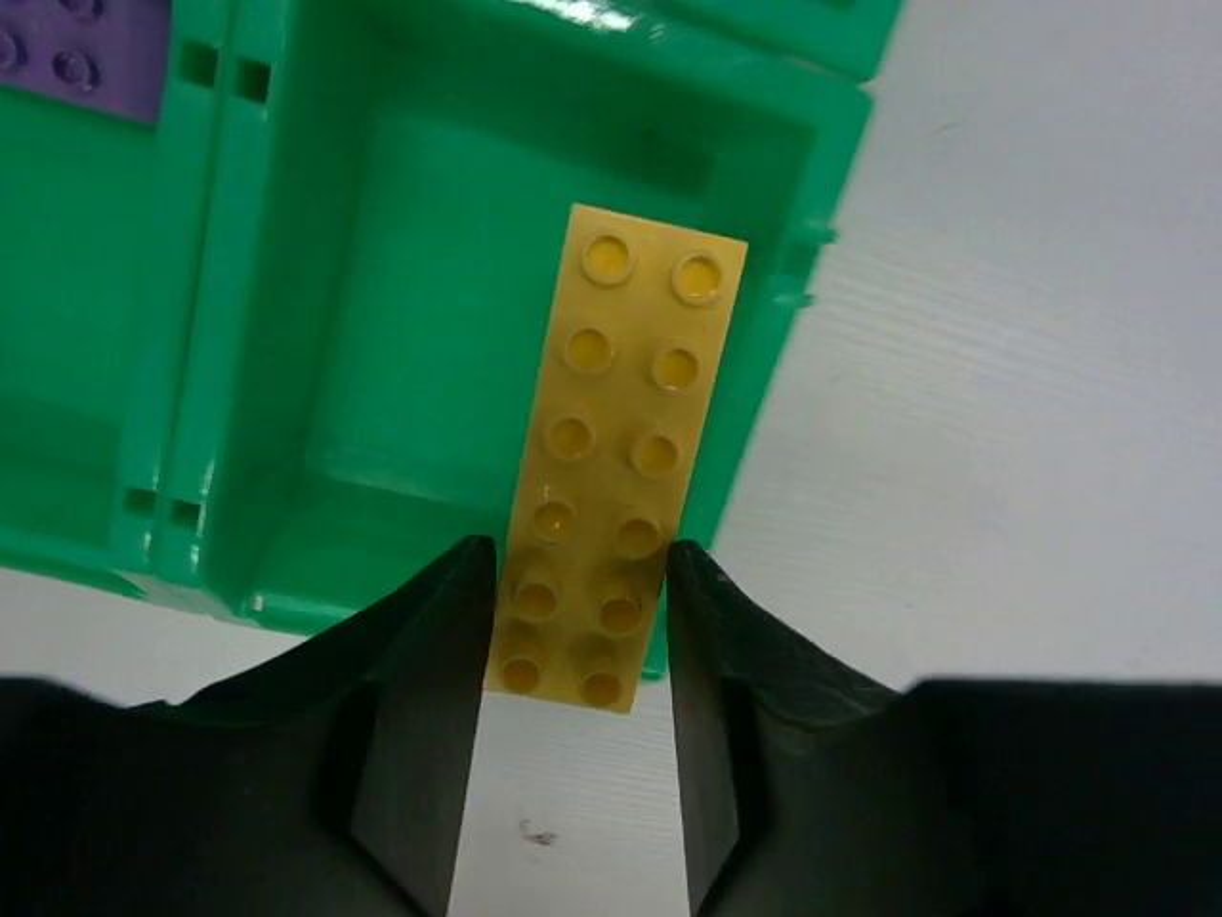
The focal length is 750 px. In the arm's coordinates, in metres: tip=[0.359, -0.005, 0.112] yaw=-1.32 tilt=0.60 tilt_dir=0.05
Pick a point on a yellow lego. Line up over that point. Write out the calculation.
Yellow lego: pixel (646, 291)
Where the gripper would land: (576, 555)
Error right in the picture: about 0.012 m
Error up in the picture: about 0.052 m
Picture right, in the arm's axes = (cos(yaw), sin(yaw)) = (cos(-1.32), sin(-1.32)) = (0.248, -0.969)
Picture up, in the arm's axes = (-sin(yaw), cos(yaw)) = (0.969, 0.248)
Move = error right * picture right + error up * picture up = 0.012 * (0.248, -0.969) + 0.052 * (0.969, 0.248) = (0.053, 0.001) m
New position = tip + move = (0.359, -0.005) + (0.053, 0.001) = (0.412, -0.004) m
Length of the move = sqrt(0.053^2 + 0.001^2) = 0.053 m
Lined up already (within 0.02 m)? 0.053 >= 0.02, so no
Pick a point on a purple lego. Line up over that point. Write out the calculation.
Purple lego: pixel (86, 52)
Where the gripper would land: (576, 555)
Error right in the picture: about -0.110 m
Error up in the picture: about 0.103 m
Picture right, in the arm's axes = (cos(yaw), sin(yaw)) = (cos(-1.32), sin(-1.32)) = (0.248, -0.969)
Picture up, in the arm's axes = (-sin(yaw), cos(yaw)) = (0.969, 0.248)
Move = error right * picture right + error up * picture up = -0.110 * (0.248, -0.969) + 0.103 * (0.969, 0.248) = (0.073, 0.132) m
New position = tip + move = (0.359, -0.005) + (0.073, 0.132) = (0.432, 0.127) m
Length of the move = sqrt(0.073^2 + 0.132^2) = 0.151 m
Lined up already (within 0.02 m)? 0.151 >= 0.02, so no
